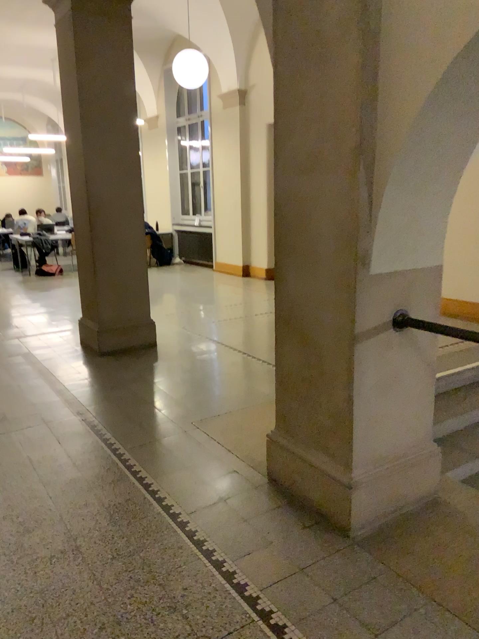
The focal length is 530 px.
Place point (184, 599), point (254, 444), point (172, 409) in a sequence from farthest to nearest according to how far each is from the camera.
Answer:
point (172, 409) > point (254, 444) > point (184, 599)

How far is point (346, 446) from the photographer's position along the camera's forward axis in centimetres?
233

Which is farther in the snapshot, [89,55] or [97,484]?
[89,55]

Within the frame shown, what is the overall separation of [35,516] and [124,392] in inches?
63.9

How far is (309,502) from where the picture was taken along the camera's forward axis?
2494 millimetres

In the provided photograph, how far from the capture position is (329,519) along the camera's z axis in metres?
2.40

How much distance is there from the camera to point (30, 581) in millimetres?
2088

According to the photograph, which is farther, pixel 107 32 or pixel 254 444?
pixel 107 32

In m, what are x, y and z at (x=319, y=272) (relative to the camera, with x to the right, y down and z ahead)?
(0.35, -0.17, 2.29)

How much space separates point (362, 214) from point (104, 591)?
175 cm

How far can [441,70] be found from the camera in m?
1.79

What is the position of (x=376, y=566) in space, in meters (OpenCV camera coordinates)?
(0.55, 1.02, 2.12)

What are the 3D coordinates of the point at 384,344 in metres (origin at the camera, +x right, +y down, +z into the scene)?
(0.63, 0.14, 2.29)

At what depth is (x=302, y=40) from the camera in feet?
7.18

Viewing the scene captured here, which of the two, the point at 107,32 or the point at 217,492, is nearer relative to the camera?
the point at 217,492

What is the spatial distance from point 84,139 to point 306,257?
10.6 ft

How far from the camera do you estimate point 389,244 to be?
2.19 m

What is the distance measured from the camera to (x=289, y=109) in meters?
2.28

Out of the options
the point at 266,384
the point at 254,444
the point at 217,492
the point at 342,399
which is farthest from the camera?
the point at 266,384

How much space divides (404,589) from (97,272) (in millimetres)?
3839

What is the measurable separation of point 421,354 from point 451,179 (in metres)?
0.76

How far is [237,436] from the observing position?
3.30m

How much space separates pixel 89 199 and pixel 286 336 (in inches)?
120
